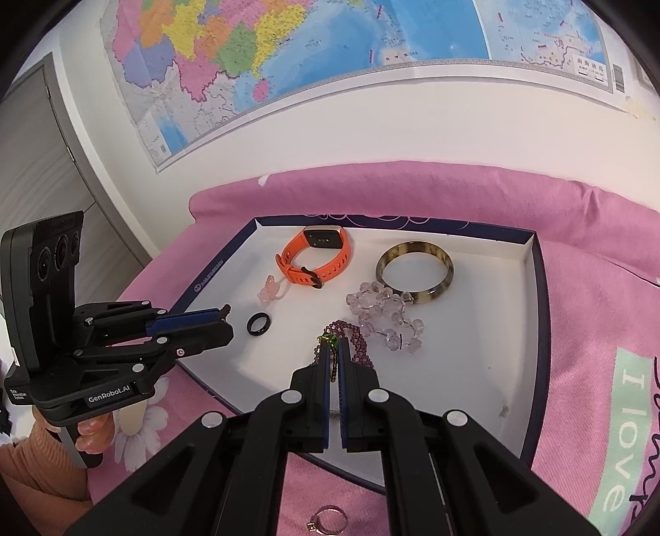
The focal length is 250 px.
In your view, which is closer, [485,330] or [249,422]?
[249,422]

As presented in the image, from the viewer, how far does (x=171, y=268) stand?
36.0 cm

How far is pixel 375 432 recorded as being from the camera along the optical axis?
0.222 feet

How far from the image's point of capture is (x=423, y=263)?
19.8cm

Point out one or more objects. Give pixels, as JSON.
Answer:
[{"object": "wall map", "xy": [288, 62]}]

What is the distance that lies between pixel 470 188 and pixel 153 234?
52.43 inches

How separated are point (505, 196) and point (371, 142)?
0.161 meters

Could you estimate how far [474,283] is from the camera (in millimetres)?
168

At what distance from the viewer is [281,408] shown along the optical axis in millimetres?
72

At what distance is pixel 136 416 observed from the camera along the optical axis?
0.172 m

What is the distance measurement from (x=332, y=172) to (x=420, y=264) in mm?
177

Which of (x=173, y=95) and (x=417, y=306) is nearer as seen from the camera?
(x=417, y=306)

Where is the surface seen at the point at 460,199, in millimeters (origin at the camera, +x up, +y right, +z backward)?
(89, 133, -226)

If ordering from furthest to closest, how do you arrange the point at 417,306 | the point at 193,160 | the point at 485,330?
the point at 193,160 → the point at 417,306 → the point at 485,330

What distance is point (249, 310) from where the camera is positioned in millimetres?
225

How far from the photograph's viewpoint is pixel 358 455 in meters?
0.117

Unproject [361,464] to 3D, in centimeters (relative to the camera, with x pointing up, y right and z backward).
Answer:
(-9.8, 1.7, -11.3)
